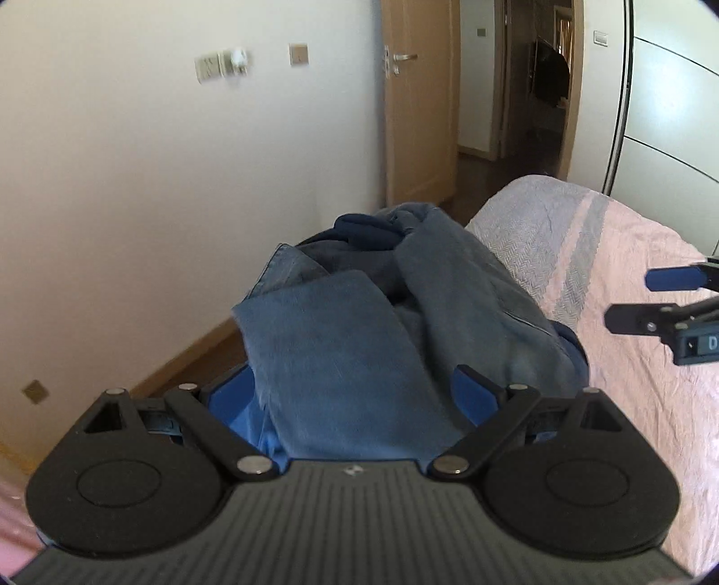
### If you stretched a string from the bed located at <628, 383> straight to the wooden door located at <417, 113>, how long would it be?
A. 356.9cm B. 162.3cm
B.

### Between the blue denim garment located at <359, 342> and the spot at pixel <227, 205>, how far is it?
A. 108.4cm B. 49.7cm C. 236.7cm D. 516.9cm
A.

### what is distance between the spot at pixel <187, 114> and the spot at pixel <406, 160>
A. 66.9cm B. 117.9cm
B.

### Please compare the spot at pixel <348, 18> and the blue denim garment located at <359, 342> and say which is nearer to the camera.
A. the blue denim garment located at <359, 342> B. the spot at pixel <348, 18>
A.

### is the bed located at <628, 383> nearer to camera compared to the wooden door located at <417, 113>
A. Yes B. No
A.

